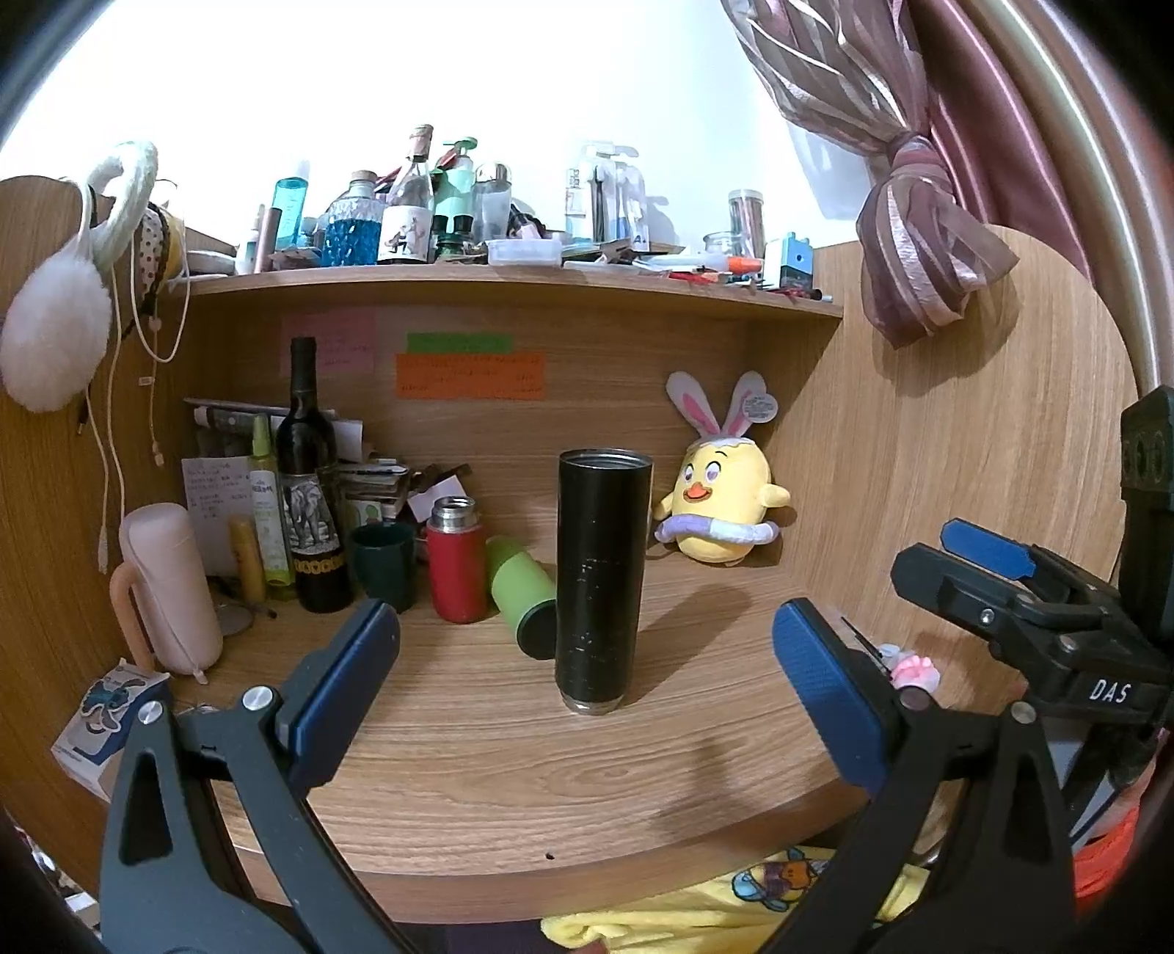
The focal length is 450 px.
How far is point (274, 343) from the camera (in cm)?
49.9
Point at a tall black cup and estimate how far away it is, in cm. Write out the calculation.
Pixel: (602, 580)
Endpoints: (557, 580), (642, 582)
Span in the image = sqrt((642 - 557)^2 + (582 - 580)^2) = 85 px
Physical span ≈ 5.9 cm
Distance from the camera = focal length * physical span / span in the image = 450 * 5.9 / 85 = 31.2 cm
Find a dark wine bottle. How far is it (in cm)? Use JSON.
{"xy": [309, 485], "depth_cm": 38.9}
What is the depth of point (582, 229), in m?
0.534
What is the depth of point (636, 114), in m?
0.549
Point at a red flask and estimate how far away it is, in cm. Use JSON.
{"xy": [456, 562], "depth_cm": 42.6}
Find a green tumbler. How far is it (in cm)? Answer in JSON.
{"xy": [523, 595], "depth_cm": 40.6}
